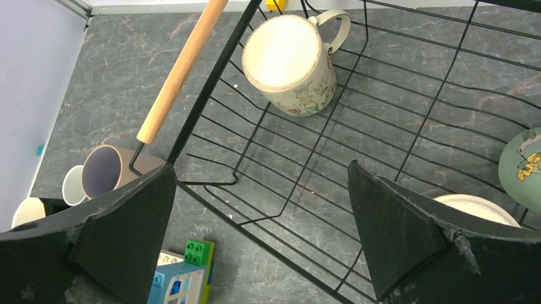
In pixel coordinates with the origin at the top-left and y increasing downward, which has the smaller y value: the cream ceramic mug @ (287, 64) or the teal-green mug @ (532, 156)?
a. the teal-green mug
b. the cream ceramic mug
b
If the photo were rotated 180 degrees, would the cream ceramic mug @ (287, 64) be to the right or left of the teal-green mug @ (532, 156)?
a. left
b. right
b
Suppose the cream ceramic mug @ (287, 64) is dragged straight away from the teal-green mug @ (532, 156). Which way does it move in the camera's view, left or right?
a. right
b. left
b
